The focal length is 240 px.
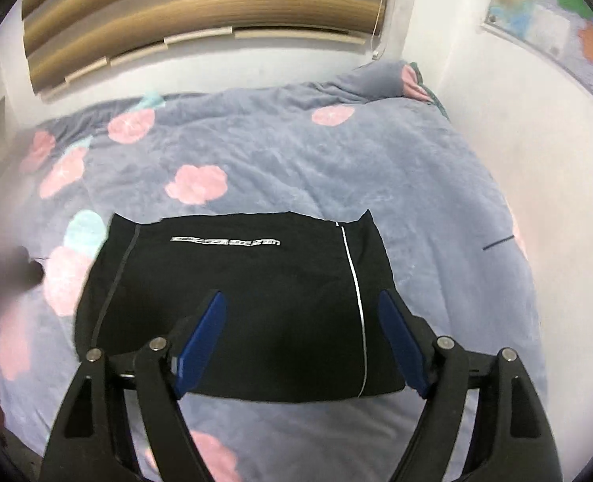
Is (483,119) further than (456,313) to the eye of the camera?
Yes

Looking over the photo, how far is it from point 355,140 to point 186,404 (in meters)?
0.592

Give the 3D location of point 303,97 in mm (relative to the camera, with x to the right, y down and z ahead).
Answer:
(20, -427, 640)

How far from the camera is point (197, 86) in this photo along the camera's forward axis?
0.685m

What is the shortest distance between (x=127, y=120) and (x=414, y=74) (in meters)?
0.911

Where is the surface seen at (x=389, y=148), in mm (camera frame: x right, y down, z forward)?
(189, -188, 448)

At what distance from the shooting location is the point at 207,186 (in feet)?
1.627

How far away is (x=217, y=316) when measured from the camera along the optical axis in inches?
4.11

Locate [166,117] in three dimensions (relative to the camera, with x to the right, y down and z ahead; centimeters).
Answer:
(-41.4, -38.4, 61.8)

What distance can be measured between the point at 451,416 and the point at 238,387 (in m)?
0.280

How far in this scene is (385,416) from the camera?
267 millimetres

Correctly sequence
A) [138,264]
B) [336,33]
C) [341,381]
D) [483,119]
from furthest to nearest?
[336,33] → [483,119] → [138,264] → [341,381]

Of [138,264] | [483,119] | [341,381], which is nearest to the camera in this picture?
[341,381]

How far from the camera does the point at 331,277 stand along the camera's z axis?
33.6 centimetres

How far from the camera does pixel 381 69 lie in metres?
0.524

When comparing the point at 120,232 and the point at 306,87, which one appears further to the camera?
the point at 306,87

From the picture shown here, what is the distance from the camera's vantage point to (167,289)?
1.019ft

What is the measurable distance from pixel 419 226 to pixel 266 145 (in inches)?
15.65

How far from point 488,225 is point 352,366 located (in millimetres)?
299

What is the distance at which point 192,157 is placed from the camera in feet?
1.788

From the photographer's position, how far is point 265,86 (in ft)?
2.394

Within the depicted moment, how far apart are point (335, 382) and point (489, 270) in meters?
0.282
